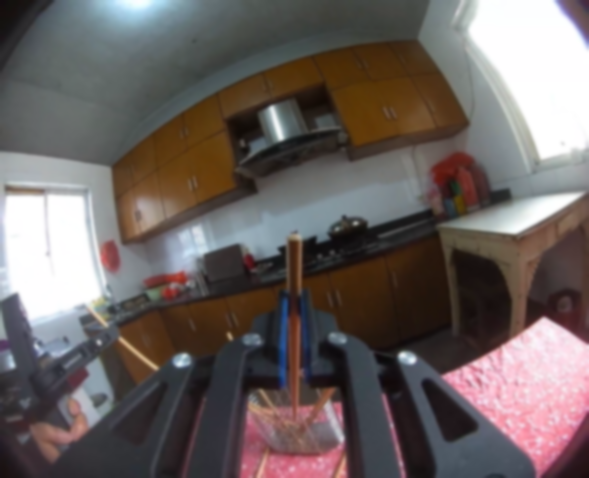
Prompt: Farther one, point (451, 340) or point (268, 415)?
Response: point (451, 340)

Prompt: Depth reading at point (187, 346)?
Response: 1.69m

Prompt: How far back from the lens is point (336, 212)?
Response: 1.93m

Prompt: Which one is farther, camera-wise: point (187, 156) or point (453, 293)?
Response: point (187, 156)

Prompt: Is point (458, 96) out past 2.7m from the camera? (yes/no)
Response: no

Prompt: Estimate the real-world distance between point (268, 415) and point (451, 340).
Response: 1.45m

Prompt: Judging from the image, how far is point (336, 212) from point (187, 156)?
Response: 1.42m

